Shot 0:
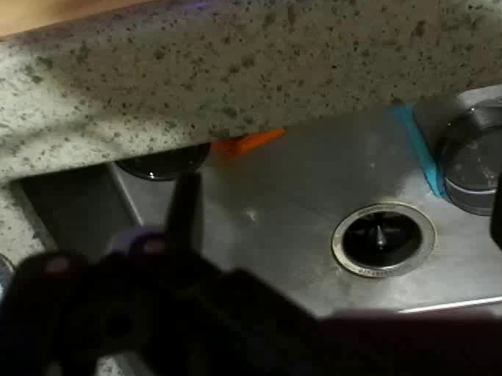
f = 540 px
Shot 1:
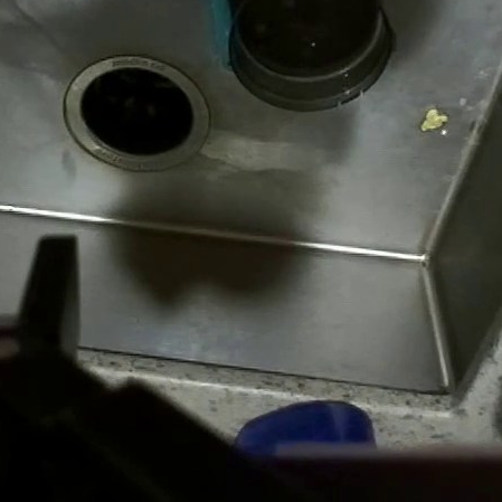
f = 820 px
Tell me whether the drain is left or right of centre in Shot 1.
left
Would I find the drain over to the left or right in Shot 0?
right
